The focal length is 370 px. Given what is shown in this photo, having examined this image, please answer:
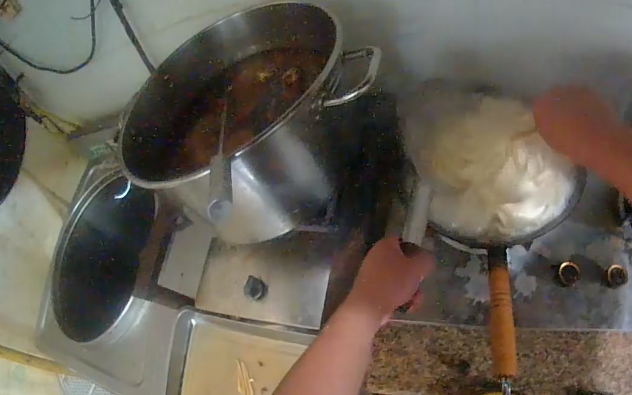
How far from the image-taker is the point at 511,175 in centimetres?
51.9

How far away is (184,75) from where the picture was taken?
0.653 metres

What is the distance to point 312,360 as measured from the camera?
341 millimetres

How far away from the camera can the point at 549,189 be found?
482mm

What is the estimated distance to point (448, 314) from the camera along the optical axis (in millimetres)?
611

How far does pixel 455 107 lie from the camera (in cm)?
61.5

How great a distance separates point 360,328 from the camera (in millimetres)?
362

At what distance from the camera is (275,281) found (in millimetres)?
741

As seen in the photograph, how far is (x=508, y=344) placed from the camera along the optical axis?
368 mm
